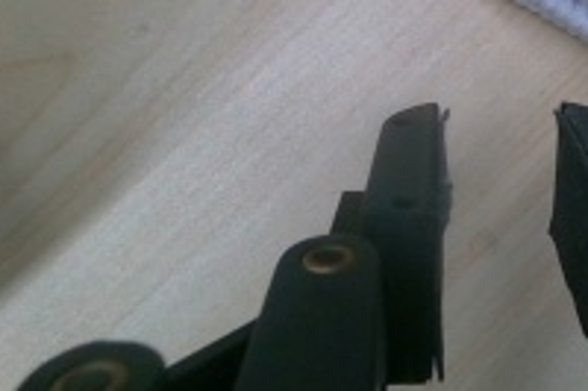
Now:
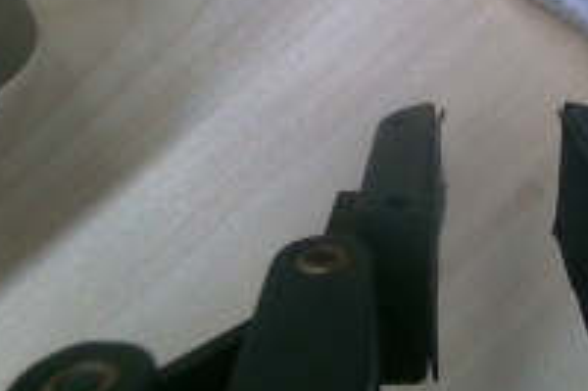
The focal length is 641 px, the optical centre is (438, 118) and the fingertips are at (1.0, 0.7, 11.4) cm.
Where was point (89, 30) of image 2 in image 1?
[20, 92]
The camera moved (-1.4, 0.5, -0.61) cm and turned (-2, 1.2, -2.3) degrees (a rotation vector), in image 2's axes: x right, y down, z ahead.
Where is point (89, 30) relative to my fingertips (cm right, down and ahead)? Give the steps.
Match in image 1: (20, 92)
Lens distortion: small
Without the rotation = (20, 92) rotated by (2, -1.2, 2.3) degrees = (1, 52)
Disparity in x = 1 - 89 = -88 px
Pixels from centre = 1 - 438 = -437 px
Depth = (focal length · move right - pixels from centre · move ahead) / disparity = (641 · (-1.4) - (-437) · (-0.61)) / (-88) = (-897.4 - 266.57) / (-88) = -1163.97 / (-88) = 13.2 cm
Right of the camera = (x - centre x) · depth / focal length = (89 - 438) · 13.2 / 641 = -7.2 cm
Down from the camera = (y - centre y) · depth / focal length = (30 - 118) · 13.2 / 641 = -1.8 cm
Offset = (right, down, depth) - fingertips = (-7.2, -1.8, 13.2) - (1.0, 0.7, 11.4) = (-8.2, -2.5, 1.8) cm
Between the fingers? no
